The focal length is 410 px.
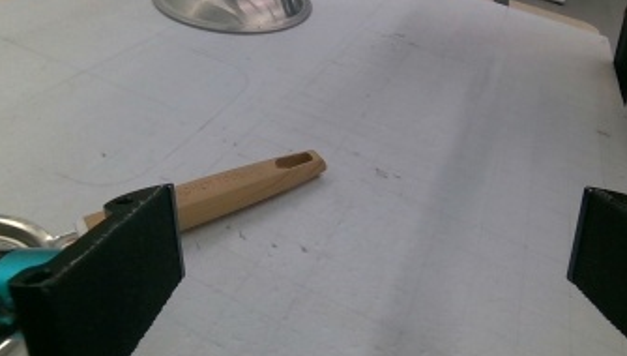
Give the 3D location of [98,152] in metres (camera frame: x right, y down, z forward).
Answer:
(-0.118, -0.014, 0.230)

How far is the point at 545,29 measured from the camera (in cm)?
46.1

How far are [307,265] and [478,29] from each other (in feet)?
1.190

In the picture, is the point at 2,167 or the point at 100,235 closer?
the point at 100,235

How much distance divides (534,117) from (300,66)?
0.191 m

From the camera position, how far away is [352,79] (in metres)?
0.320

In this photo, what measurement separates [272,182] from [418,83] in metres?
0.178

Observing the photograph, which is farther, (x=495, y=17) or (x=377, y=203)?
(x=495, y=17)

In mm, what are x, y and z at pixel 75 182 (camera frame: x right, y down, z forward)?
(-121, 2, 213)

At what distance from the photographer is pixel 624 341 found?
0.180 metres

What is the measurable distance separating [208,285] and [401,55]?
27.1 cm

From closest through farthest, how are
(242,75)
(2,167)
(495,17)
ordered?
(2,167) < (242,75) < (495,17)

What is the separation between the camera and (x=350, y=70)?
13.02 inches

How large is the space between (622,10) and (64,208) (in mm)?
3428

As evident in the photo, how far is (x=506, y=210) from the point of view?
0.767 feet

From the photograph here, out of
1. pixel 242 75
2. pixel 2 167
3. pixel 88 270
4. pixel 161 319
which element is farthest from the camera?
pixel 242 75

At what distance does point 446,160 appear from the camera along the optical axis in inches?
10.26

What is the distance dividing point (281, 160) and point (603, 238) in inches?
6.55

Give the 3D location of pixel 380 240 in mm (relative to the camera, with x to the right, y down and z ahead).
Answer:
(35, 32, 207)

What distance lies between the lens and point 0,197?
0.201 meters

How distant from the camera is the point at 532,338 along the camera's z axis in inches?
6.96

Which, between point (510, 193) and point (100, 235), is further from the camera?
point (510, 193)

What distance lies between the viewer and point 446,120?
0.965 feet
